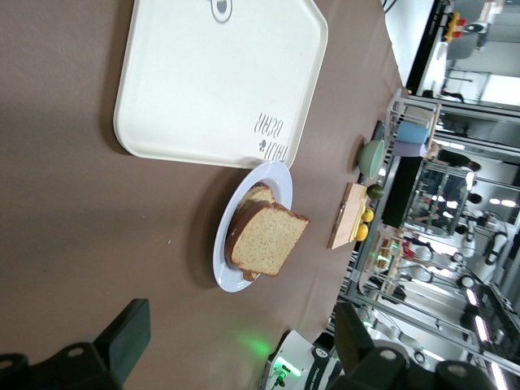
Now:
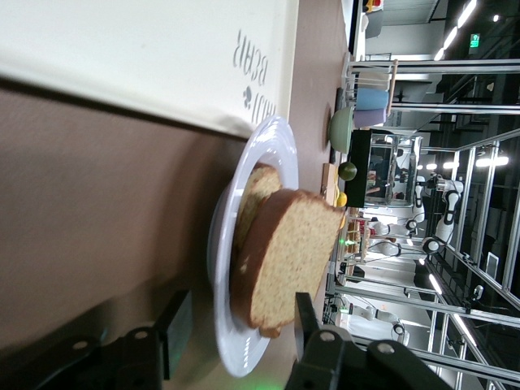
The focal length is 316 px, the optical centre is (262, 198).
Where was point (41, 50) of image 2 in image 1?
[171, 146]
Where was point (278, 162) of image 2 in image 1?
[275, 184]
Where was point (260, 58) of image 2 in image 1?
[276, 122]
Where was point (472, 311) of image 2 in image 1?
[487, 353]
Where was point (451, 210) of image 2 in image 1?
[495, 251]
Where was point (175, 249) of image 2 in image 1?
[203, 217]
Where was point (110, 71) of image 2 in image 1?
[190, 148]
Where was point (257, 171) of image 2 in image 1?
[256, 187]
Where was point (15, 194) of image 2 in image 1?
[156, 188]
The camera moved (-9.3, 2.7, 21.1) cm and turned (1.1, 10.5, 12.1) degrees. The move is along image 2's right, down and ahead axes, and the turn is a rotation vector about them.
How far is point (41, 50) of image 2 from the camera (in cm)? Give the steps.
Match in image 1: (171, 146)
Lens distortion: small
With the camera's turn undone = (171, 146) rotated by (-1.1, -10.5, -12.1) degrees = (96, 177)
Disparity in y = 177 − 50 = 127 px
Pixels from centre = 177 − 198 = -21 px
Depth = (focal length × move down − pixels from centre × move ahead) ÷ disparity = (316 × 2.7 − (-21) × 21.1) ÷ 127 = (853.2 − (-443.1)) ÷ 127 = 1296.3 ÷ 127 = 10.2 cm
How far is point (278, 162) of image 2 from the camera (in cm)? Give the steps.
Match in image 1: (275, 184)
Lens distortion: small
With the camera's turn undone = (275, 184) rotated by (-1.1, -10.5, -12.1) degrees = (215, 194)
Disparity in x = 215 − 278 = -63 px
Pixels from centre = 215 − 262 = -47 px
Depth = (focal length × move right − pixels from centre × move ahead) ÷ disparity = (316 × (-9.3) − (-47) × 21.1) ÷ (-63) = (-2938.8 − (-991.7)) ÷ (-63) = -1947.1 ÷ (-63) = 30.9 cm
